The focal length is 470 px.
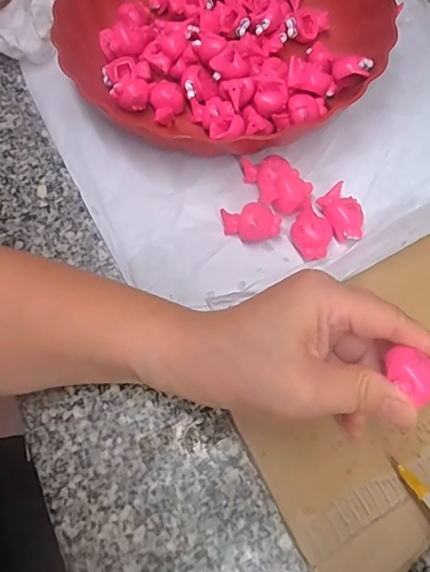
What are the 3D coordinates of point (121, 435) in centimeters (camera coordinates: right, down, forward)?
(-5.4, 8.6, 28.5)

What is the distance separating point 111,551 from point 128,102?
28.3 cm

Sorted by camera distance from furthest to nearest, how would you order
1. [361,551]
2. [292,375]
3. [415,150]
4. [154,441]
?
[415,150] → [154,441] → [361,551] → [292,375]

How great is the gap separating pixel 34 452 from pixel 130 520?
6.7cm

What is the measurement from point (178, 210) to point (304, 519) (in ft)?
0.65

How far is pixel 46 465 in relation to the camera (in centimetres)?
28.0

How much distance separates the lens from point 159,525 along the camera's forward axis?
0.882 feet

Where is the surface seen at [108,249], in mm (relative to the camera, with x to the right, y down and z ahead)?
(-73, -26, 326)

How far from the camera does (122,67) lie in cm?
34.8

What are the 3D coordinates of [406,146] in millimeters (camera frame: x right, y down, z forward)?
(136, -99, 326)

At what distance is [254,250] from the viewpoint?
1.013 ft

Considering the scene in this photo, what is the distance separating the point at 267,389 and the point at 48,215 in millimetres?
213

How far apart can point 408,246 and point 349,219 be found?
46mm

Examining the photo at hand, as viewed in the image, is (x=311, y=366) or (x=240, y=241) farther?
(x=240, y=241)

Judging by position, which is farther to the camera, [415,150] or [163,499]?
[415,150]

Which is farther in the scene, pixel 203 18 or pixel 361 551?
pixel 203 18

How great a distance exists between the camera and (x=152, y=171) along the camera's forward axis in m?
0.33

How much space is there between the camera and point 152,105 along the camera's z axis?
13.40 inches

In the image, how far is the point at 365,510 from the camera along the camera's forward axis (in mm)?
261

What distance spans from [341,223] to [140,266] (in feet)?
0.43

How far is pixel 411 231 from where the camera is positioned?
303mm

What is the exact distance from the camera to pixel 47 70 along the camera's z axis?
372 millimetres

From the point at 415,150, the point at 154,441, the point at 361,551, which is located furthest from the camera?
the point at 415,150
